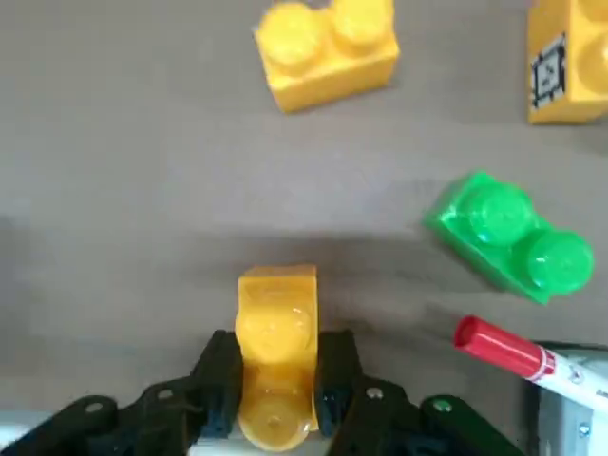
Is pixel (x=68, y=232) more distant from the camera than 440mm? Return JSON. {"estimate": false}
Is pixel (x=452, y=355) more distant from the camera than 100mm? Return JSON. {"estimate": true}
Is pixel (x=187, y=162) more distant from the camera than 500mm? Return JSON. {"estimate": false}
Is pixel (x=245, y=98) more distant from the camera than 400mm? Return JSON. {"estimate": false}
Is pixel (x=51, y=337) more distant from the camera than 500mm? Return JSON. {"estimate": false}
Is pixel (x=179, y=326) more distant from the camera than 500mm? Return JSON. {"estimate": false}
